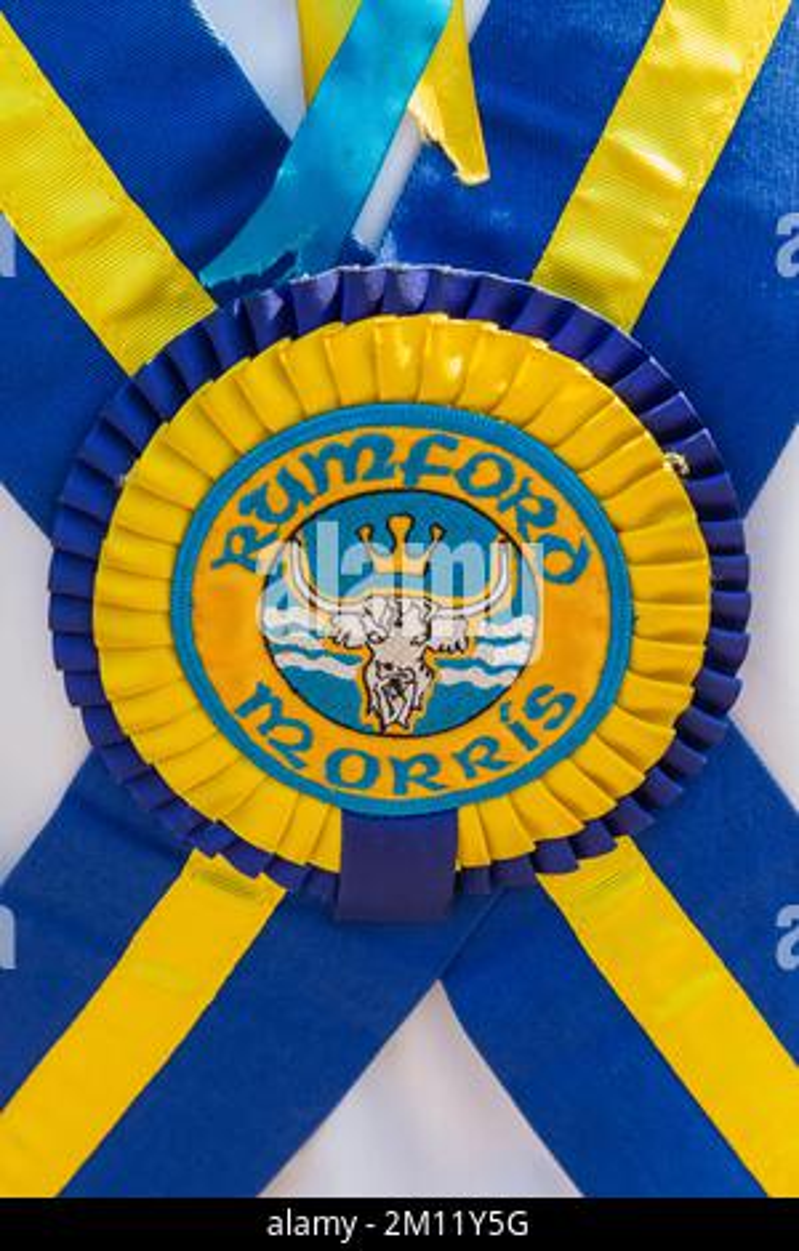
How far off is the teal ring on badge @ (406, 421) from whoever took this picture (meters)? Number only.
0.415
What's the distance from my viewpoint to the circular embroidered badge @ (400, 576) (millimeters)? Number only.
422
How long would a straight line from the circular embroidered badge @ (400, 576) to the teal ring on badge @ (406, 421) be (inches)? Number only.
1.1
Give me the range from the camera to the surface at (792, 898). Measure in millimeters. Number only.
451
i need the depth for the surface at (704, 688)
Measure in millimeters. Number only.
433
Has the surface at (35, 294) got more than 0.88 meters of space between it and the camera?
No.
